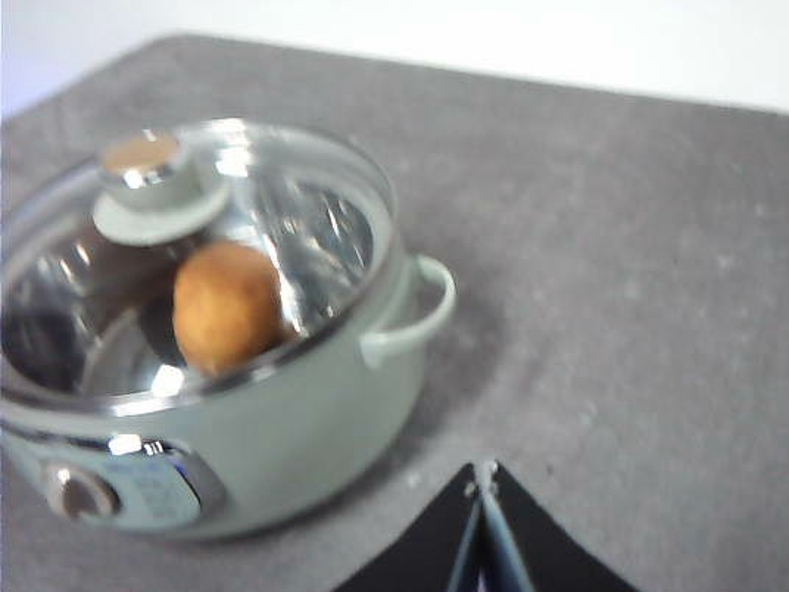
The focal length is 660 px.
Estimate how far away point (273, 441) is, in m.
0.333
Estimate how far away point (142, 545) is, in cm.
39.7
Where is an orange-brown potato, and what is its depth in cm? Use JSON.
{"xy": [227, 309], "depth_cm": 38.8}
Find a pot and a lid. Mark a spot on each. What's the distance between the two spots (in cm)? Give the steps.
Pot: pixel (136, 442), depth ≈ 30.2 cm
Lid: pixel (96, 249), depth ≈ 42.4 cm
Difference across the image ≈ 13.8 cm
Depth difference = 42.4 − 30.2 = 12.2 cm
Total distance = √(difference across the image² + depth difference²) = √(13.8² + 12.2²) = 18.4 cm
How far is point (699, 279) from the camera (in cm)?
53.6
